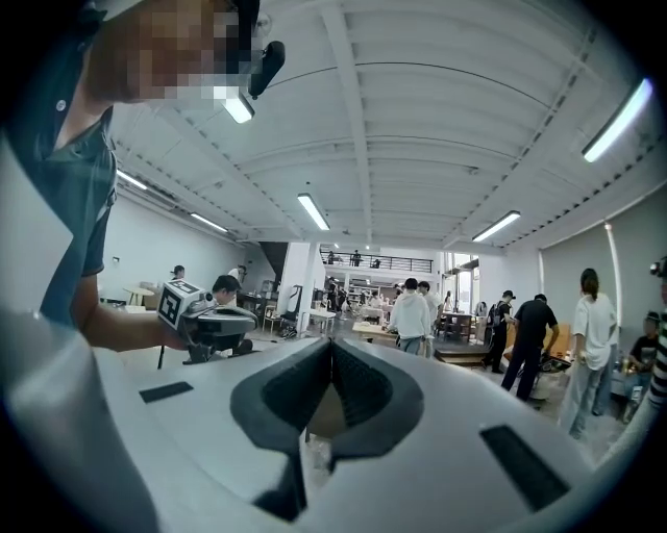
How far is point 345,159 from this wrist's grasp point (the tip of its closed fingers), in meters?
2.124

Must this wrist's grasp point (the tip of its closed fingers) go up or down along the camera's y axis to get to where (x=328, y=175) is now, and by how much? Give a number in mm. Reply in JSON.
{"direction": "up", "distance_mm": 1311}

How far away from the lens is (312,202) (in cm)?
227.7

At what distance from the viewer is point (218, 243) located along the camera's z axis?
4470 millimetres

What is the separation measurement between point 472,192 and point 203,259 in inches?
259.29

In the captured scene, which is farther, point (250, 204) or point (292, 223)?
point (292, 223)

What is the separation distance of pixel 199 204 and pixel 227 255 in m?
2.193

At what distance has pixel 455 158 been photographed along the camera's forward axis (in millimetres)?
1322

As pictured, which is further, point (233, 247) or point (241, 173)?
point (233, 247)

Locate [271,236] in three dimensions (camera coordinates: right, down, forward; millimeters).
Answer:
(-1937, -774, 4532)

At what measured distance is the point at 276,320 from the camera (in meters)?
3.908

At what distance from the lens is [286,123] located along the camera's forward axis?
4.192ft

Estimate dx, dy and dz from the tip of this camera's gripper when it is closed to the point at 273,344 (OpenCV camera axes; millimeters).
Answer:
(-1351, 1757, 2983)

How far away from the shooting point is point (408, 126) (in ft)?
3.770

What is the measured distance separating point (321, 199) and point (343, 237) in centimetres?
158.9

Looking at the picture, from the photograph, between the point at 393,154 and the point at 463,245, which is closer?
the point at 393,154

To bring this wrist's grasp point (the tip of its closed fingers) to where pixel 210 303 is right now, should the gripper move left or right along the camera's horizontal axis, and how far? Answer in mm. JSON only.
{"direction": "left", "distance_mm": 245}

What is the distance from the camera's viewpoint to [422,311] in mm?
2085

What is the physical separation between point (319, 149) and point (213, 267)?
190.12 inches

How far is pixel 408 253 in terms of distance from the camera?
5.379m

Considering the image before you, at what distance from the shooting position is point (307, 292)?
4.114 meters

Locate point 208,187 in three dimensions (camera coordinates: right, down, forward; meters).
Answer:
(-2.575, -1.520, 2.502)

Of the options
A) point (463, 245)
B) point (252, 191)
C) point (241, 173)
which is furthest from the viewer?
point (463, 245)

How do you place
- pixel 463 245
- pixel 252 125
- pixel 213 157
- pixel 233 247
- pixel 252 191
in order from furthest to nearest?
pixel 233 247, pixel 463 245, pixel 252 191, pixel 213 157, pixel 252 125

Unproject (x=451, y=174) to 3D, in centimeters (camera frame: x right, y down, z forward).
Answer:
(148.6, -112.2, 156.4)

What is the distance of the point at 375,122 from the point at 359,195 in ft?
4.300

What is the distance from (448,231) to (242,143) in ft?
13.557
